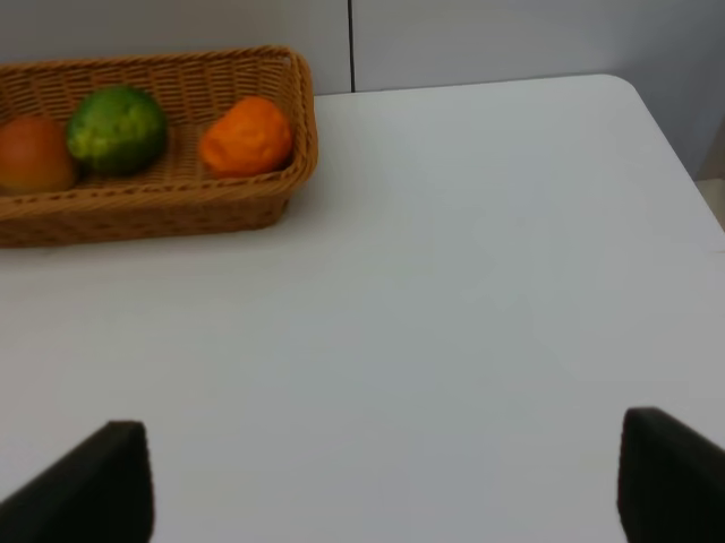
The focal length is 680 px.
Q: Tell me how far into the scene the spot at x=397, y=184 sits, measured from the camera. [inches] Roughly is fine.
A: 23 inches.
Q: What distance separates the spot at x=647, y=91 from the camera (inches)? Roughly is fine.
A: 29 inches.
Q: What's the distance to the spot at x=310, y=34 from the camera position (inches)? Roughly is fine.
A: 26 inches.
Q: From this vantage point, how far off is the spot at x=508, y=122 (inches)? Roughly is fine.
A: 26 inches.
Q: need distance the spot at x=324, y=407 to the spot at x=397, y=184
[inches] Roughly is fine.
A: 9 inches.
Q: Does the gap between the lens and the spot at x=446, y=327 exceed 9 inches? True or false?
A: True.
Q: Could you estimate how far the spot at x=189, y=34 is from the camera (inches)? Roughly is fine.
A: 25 inches.
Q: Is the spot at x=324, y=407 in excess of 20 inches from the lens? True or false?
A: False.
